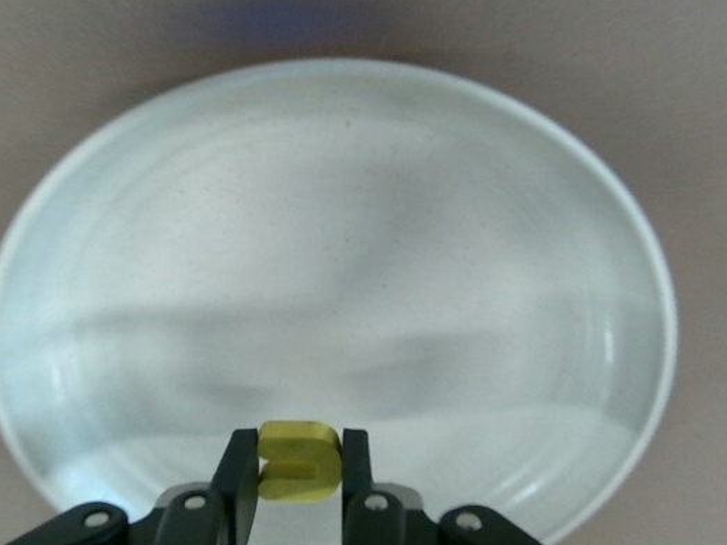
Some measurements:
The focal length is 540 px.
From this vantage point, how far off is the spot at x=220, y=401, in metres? That's 0.184 m.
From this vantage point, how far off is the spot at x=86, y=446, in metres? That's 0.176 m.
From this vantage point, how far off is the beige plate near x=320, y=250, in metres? That's 0.161 m.
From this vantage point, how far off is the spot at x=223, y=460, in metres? That's 0.138 m.
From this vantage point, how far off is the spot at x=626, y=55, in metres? That's 0.143 m.
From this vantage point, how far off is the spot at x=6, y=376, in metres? That's 0.149 m.
